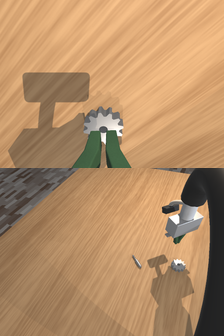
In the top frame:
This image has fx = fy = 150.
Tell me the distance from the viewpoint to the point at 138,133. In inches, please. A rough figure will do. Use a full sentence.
From the viewpoint of this photo, the point at 138,133 is 9 inches away.
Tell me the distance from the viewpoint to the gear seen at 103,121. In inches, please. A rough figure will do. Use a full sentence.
From the viewpoint of this photo, the gear seen at 103,121 is 8 inches away.
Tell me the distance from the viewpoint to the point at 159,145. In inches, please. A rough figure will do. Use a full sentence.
From the viewpoint of this photo, the point at 159,145 is 9 inches away.
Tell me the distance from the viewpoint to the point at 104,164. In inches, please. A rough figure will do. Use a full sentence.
From the viewpoint of this photo, the point at 104,164 is 10 inches away.
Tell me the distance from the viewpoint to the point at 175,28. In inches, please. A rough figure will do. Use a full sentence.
From the viewpoint of this photo, the point at 175,28 is 6 inches away.
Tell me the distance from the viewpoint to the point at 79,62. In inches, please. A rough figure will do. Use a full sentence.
From the viewpoint of this photo, the point at 79,62 is 7 inches away.
